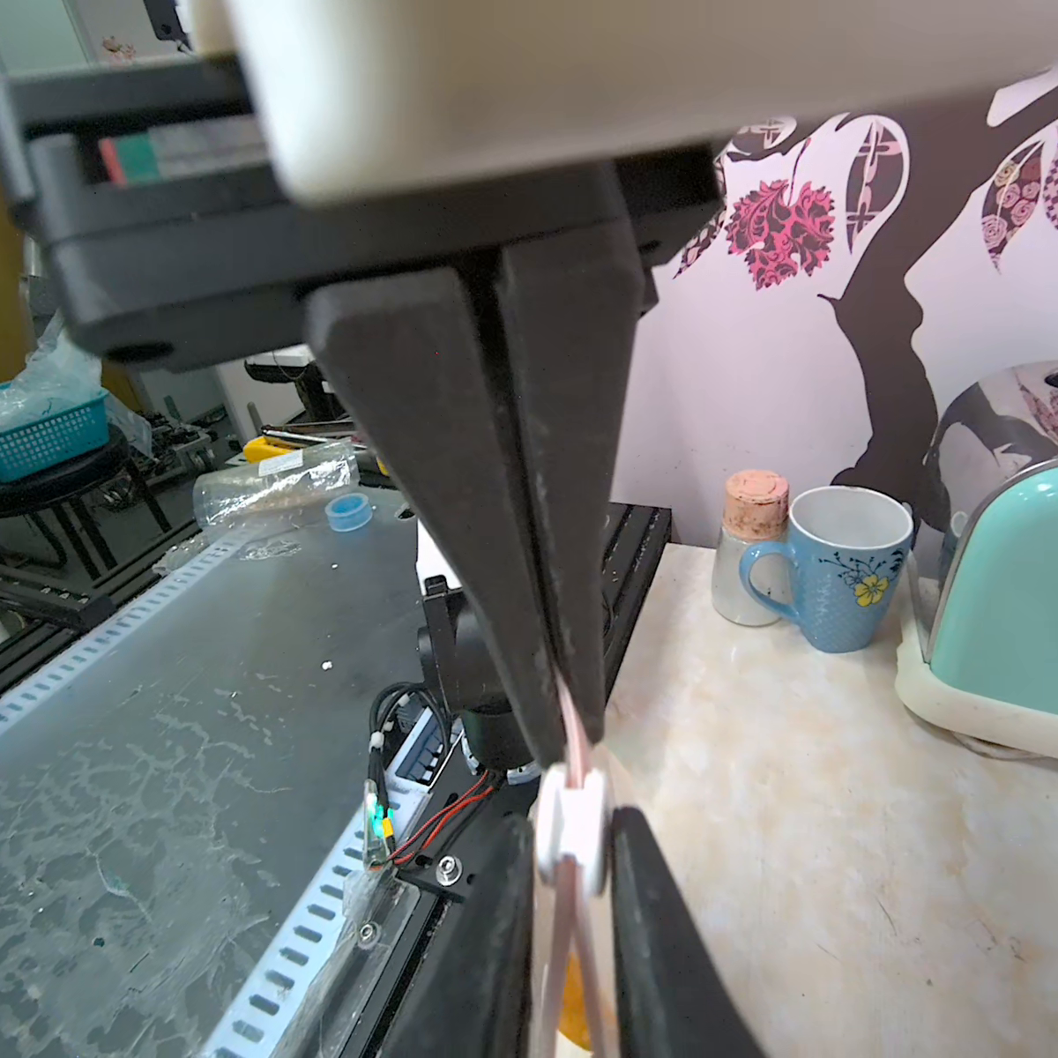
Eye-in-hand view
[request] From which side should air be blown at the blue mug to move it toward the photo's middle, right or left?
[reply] right
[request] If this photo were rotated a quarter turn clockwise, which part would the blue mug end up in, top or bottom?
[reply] bottom
